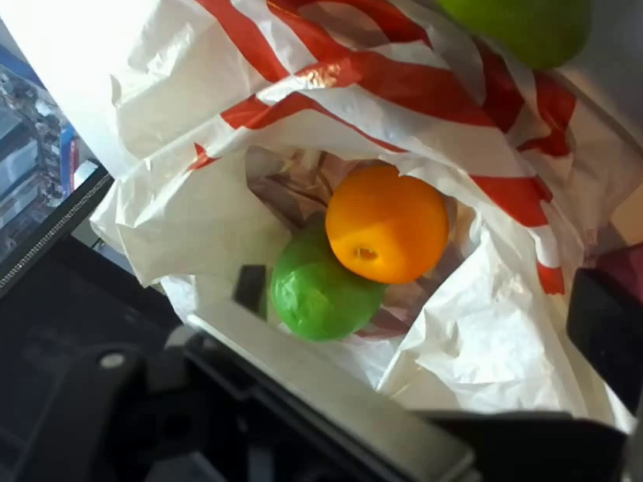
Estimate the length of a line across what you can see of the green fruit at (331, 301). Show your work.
Real size ≈ 7.3 cm
Edge pixels: (284, 249), (358, 330)
Apparent size = √((358 - 284)² + (330 - 249)²) = 110 px
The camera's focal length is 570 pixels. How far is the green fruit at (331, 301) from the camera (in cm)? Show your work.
Depth = focal length · real size / apparent size = 570 · 7.3 / 110 = 37.8 cm
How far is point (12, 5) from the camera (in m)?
0.41
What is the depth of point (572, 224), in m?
0.26
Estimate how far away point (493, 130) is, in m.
0.24
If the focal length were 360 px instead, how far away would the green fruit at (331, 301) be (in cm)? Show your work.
Depth = focal length · real size / apparent size = 360 · 7.3 / 110 = 23.9 cm
